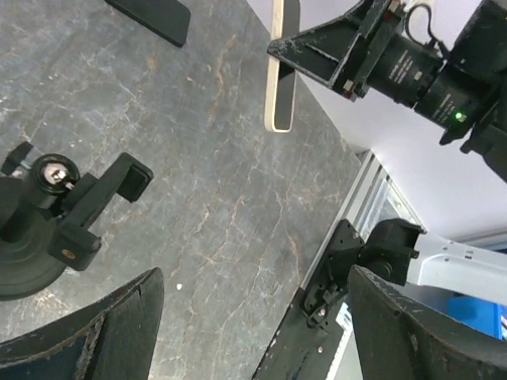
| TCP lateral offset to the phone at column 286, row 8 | 1.2 inches right |
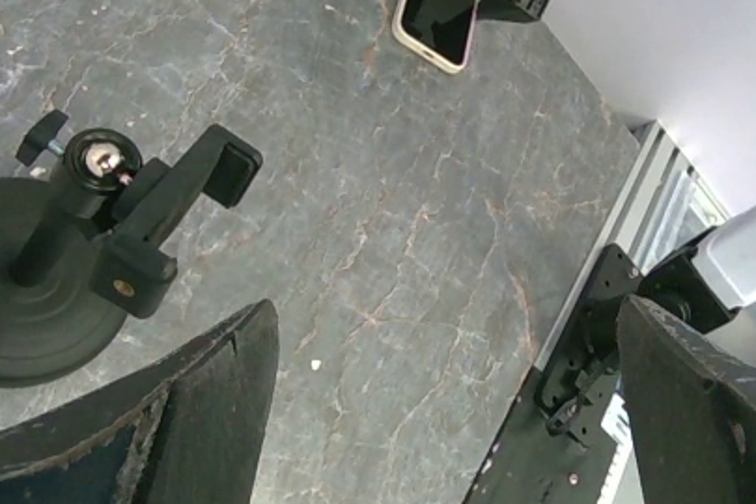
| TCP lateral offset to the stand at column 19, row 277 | 8.6 inches left |
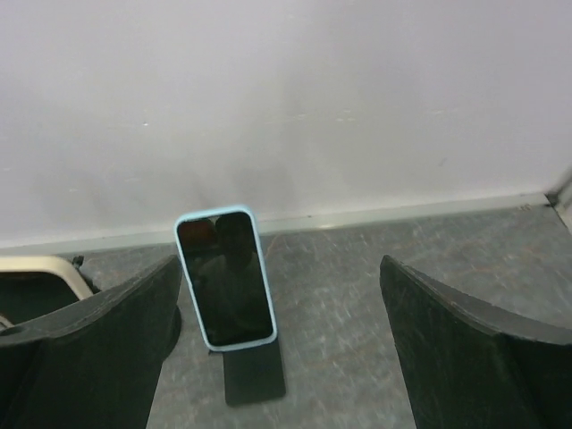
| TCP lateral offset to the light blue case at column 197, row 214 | 2.9 inches left |
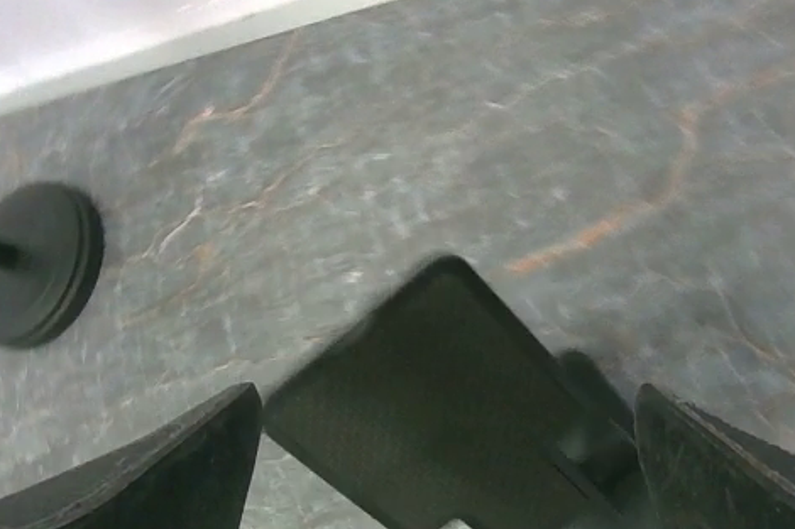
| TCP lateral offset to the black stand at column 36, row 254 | 10.1 inches left |
